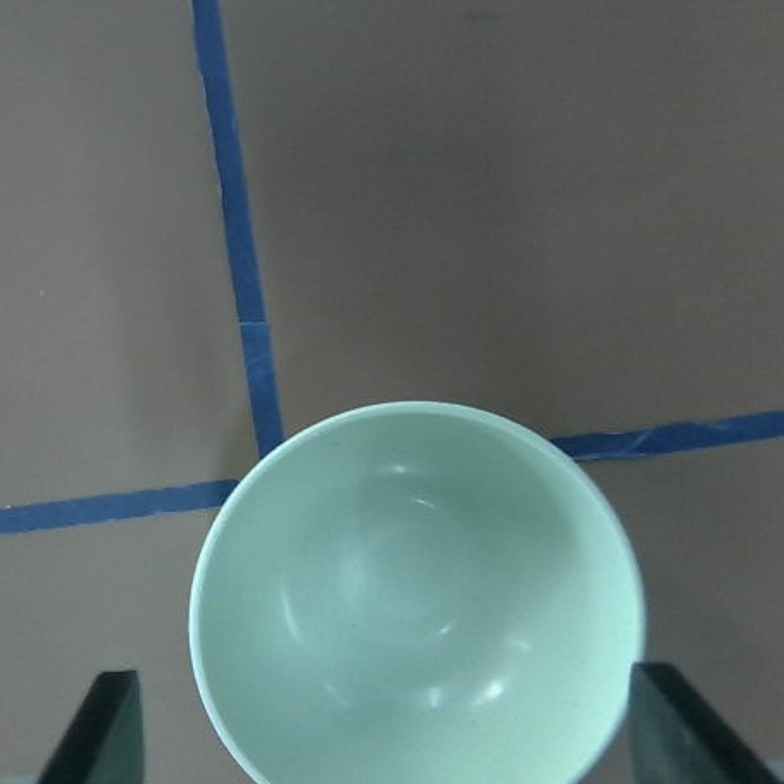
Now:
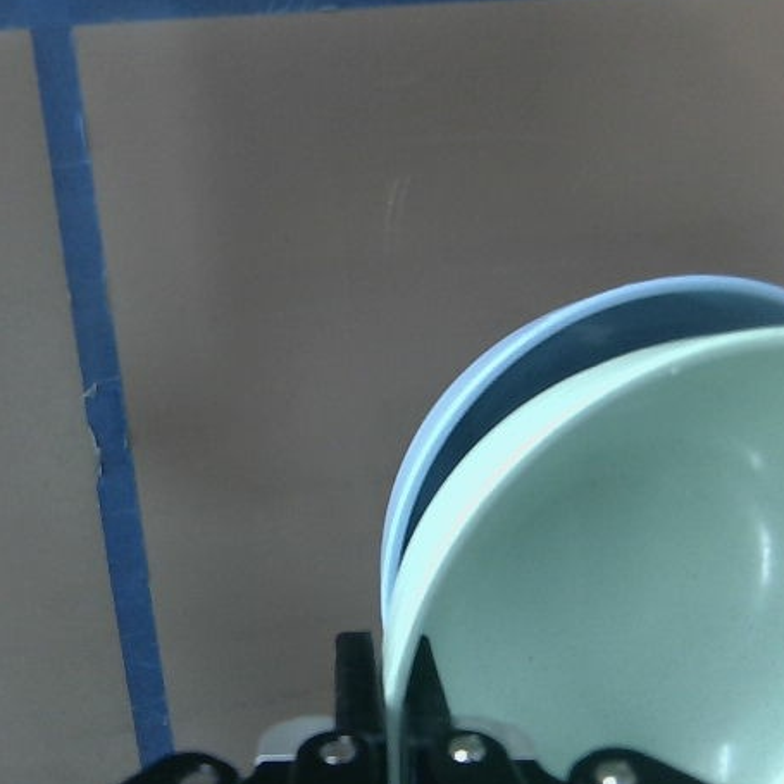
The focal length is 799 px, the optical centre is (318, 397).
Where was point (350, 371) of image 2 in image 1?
out of view
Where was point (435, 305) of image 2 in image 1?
out of view
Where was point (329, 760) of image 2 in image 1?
on the gripper
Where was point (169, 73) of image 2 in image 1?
out of view
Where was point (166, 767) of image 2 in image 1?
on the gripper
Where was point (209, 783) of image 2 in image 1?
on the gripper
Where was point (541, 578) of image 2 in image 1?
out of view
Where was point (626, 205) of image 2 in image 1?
out of view
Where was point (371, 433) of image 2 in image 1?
out of view
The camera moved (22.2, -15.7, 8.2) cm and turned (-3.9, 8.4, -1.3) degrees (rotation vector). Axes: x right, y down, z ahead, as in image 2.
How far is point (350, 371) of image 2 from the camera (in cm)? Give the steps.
Same point in image 1: out of view, so can't triangulate
Depth ~ 21.7 cm
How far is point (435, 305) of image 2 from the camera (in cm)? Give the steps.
Same point in image 1: out of view, so can't triangulate
Depth ~ 21.8 cm
